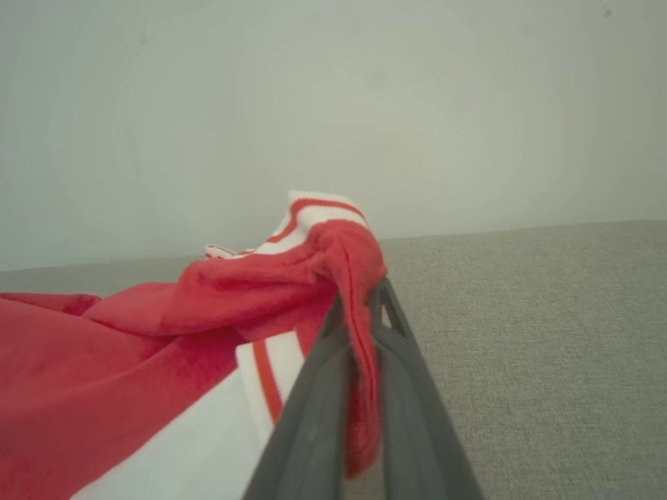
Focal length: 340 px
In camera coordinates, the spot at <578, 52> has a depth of 0.39 meters.
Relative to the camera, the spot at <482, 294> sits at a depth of 0.27 meters.
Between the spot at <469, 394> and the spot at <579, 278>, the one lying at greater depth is the spot at <579, 278>.
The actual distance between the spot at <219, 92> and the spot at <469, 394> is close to 0.49 meters.
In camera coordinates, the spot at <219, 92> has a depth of 0.50 meters.
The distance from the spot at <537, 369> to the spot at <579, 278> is 0.12 meters.
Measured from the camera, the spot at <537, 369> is 0.19 meters away.
